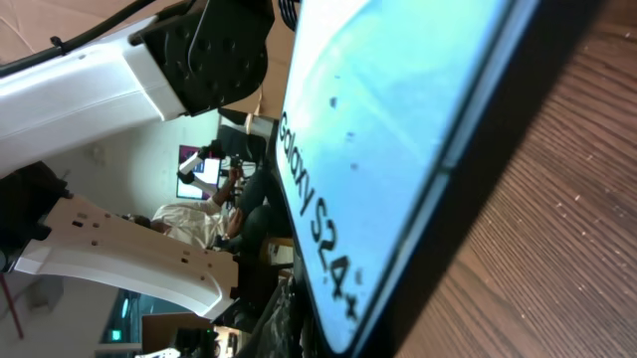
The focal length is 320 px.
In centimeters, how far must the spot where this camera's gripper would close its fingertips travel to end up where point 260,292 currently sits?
31.9

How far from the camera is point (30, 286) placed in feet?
11.901

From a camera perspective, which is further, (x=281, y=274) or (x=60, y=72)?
(x=281, y=274)

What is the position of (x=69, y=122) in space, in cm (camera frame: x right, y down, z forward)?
(-16.7, -3.7, 21.6)

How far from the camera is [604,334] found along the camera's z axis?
0.528 feet

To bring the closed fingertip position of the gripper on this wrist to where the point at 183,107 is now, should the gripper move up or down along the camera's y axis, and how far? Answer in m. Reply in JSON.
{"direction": "up", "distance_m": 0.081}

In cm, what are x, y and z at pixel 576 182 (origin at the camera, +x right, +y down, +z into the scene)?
(14.9, 0.3, 18.2)

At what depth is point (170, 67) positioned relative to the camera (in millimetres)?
195

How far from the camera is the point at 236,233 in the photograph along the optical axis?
2160 mm

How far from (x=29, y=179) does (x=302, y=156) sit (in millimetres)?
318

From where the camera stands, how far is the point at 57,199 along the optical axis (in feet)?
0.966

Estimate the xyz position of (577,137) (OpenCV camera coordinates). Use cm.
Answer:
(15.2, -2.3, 18.6)

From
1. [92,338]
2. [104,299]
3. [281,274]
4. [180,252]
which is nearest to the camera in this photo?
[180,252]

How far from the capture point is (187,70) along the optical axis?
0.197m

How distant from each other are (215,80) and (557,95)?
215 mm

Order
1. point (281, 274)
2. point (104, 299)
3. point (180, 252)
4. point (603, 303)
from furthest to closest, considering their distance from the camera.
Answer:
point (104, 299) → point (281, 274) → point (180, 252) → point (603, 303)

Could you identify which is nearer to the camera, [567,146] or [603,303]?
[603,303]

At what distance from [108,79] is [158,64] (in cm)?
3.5

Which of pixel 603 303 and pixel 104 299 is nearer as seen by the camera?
pixel 603 303

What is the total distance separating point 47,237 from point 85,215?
0.034m

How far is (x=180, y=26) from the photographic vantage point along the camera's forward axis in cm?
18.3

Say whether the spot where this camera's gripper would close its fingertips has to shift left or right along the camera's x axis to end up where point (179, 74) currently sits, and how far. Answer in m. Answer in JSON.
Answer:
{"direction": "left", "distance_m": 0.084}

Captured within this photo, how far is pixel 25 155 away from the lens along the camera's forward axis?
0.747ft

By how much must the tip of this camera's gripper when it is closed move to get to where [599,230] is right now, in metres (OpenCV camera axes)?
(0.150, -0.007, 0.074)

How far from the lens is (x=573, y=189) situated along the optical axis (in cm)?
18.4

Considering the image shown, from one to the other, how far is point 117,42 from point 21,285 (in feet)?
15.885

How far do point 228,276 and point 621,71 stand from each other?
37.9 cm
